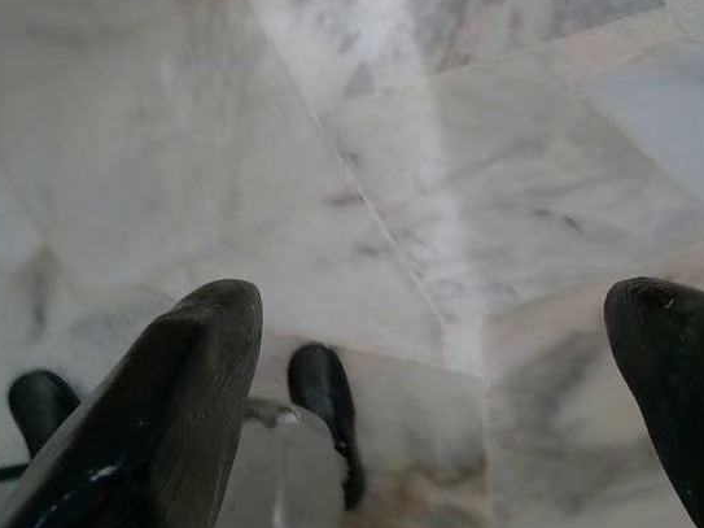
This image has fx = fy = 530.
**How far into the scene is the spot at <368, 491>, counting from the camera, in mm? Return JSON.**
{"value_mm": 646}

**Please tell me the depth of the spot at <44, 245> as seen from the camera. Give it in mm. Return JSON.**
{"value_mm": 689}

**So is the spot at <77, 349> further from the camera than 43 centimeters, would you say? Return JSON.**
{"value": true}

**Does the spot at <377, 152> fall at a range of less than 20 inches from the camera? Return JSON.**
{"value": false}

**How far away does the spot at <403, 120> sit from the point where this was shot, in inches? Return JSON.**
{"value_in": 27.0}

